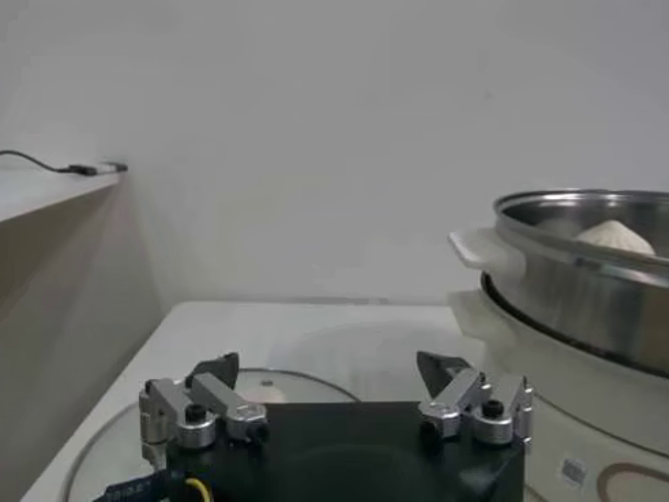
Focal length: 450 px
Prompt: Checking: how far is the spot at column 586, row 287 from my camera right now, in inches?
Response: ~12.2 inches

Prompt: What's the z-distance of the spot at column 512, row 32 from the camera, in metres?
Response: ~0.649 metres

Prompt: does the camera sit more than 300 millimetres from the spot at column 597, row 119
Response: yes

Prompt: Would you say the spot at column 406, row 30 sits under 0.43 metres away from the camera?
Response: no

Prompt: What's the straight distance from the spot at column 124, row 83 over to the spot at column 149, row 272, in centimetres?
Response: ~30.8 centimetres

